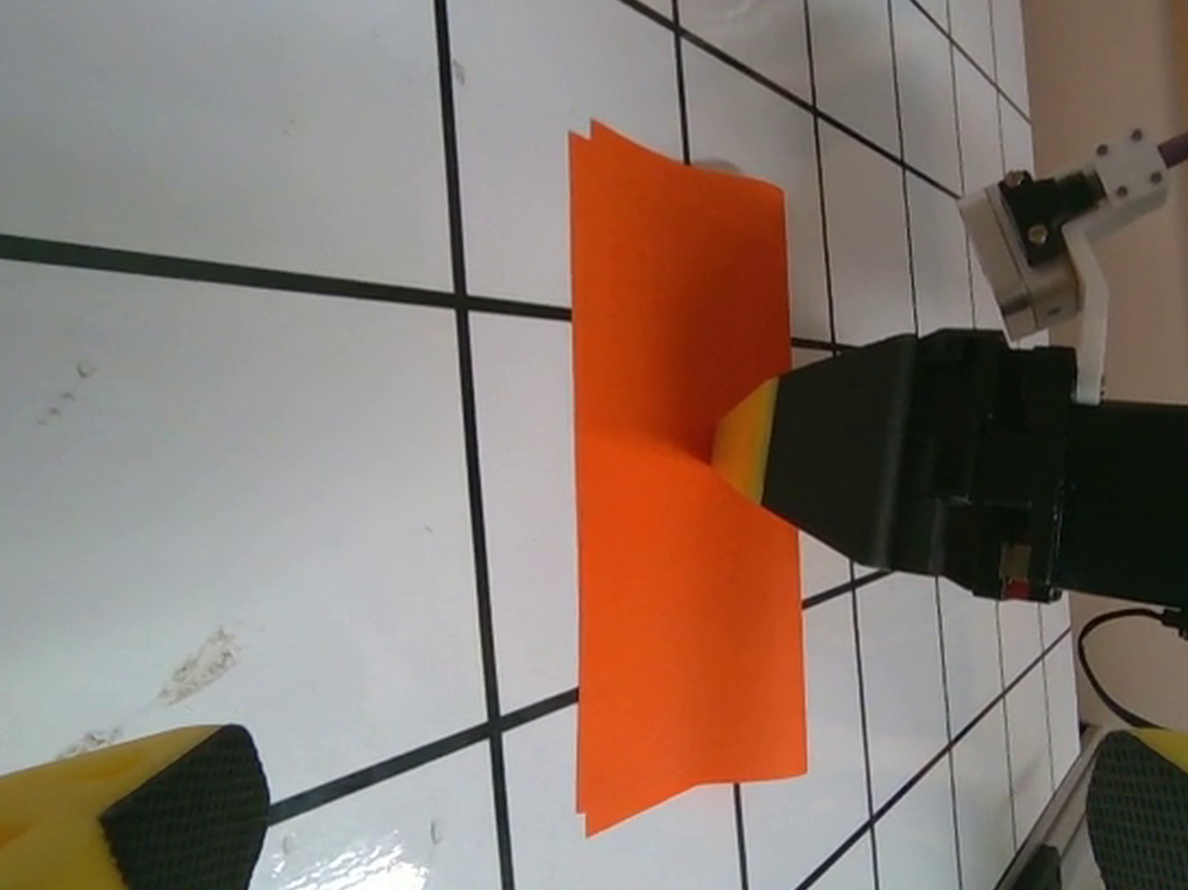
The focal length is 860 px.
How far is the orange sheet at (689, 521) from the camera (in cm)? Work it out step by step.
True span: about 19.6 cm
Endpoints: (684, 167), (693, 787)
Span in the image = sqrt((693 - 684)^2 + (787 - 167)^2) = 620 px
Distance = focal length * true span / span in the image = 860 * 19.6 / 620 = 27.2 cm
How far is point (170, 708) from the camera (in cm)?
14.5
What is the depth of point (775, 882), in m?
0.296
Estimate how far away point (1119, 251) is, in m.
0.700
